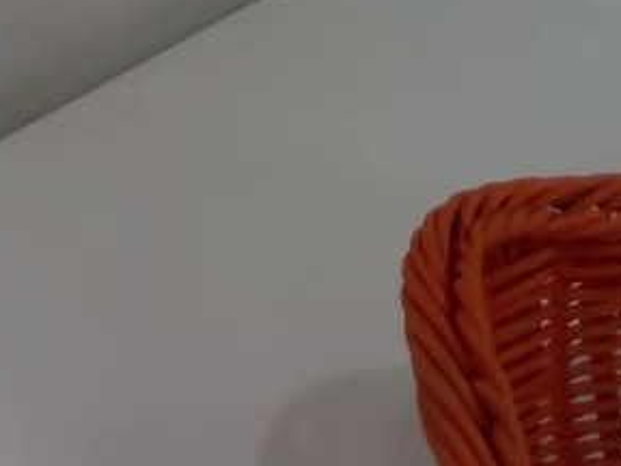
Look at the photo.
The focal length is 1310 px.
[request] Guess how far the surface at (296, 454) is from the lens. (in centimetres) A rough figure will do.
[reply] 36 centimetres
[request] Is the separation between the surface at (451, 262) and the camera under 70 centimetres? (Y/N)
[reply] Y
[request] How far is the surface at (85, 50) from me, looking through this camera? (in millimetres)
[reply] 454 millimetres
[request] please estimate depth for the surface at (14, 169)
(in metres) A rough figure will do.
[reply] 0.44 metres
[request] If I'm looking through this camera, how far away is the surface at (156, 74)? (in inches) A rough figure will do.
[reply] 19 inches
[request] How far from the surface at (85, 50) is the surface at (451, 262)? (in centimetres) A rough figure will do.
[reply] 20 centimetres
